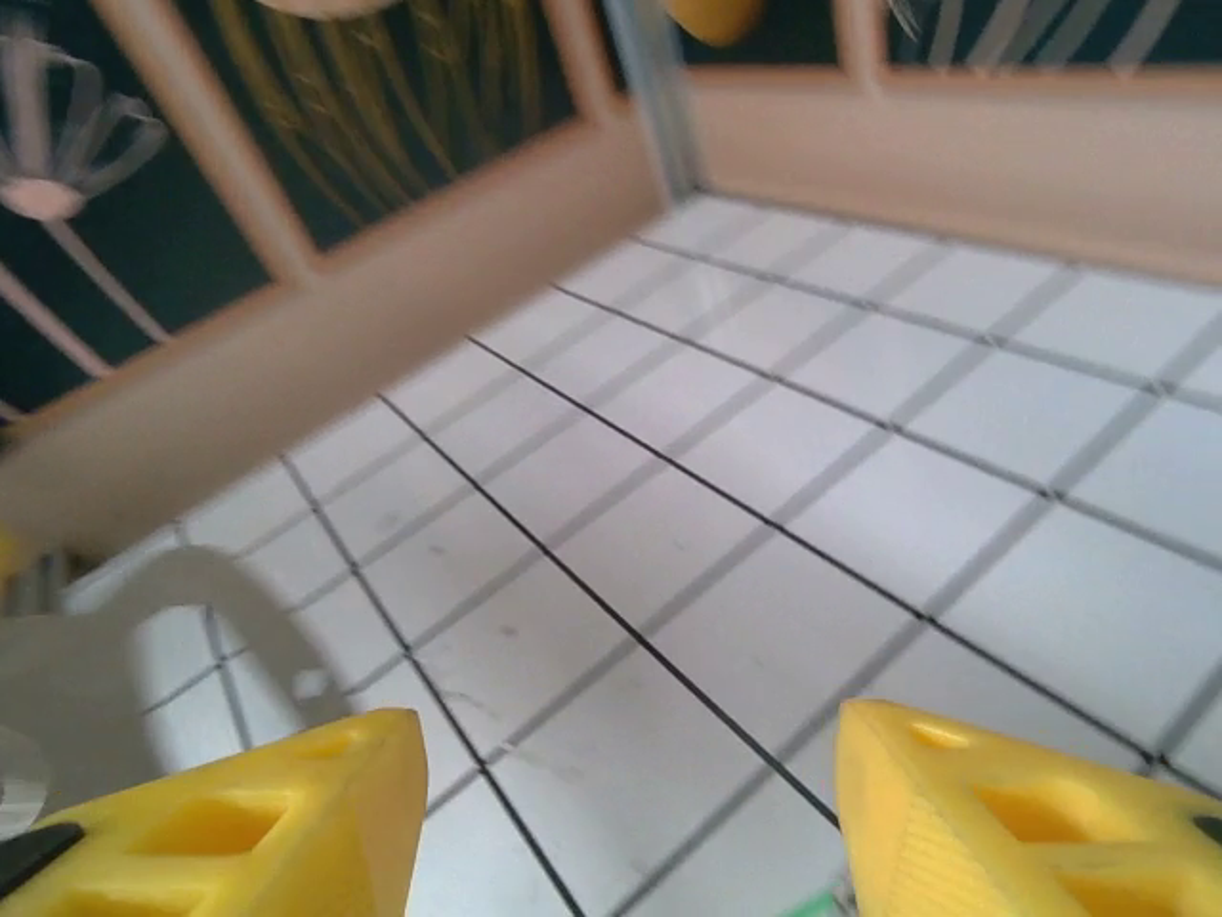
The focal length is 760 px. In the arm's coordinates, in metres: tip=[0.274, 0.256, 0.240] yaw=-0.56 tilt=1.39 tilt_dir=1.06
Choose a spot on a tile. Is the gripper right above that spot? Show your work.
Tile: pixel (913, 514)
Where the gripper would land: below the picture
Gap right in the picture ≈ 0.101 m
Gap up in the picture ≈ 0.250 m
Picture right, in the arm's axes = (cos(yaw), sin(yaw)) = (cos(-0.56), sin(-0.56)) = (0.847, -0.531)
Picture up, in the arm's axes = (-sin(yaw), cos(yaw)) = (0.531, 0.847)
Move = gap right · picture right + gap up · picture up = 0.101 · (0.847, -0.531) + 0.250 · (0.531, 0.847) = (0.218, 0.158) m
New position = tip + move = (0.274, 0.256) + (0.218, 0.158) = (0.492, 0.414) m
Length of the move = √(0.218² + 0.158²) = 0.269 m
Lined up (within 0.02 m)? 0.269 ≥ 0.02, so no
